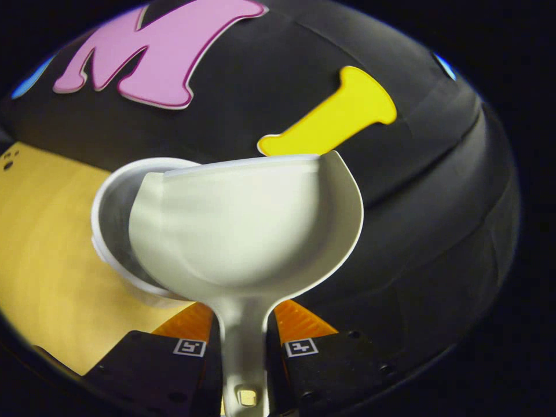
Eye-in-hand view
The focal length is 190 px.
the white dustpan at pixel (243, 226)–the point at (225, 205) distance (mm) = 30
camera range to the point at (298, 222) (mm) = 171
closer to viewer the point at (225, 205) vs the point at (297, 269) = point at (297, 269)
the point at (151, 186) ↔ the point at (307, 230) distance (mm) = 165
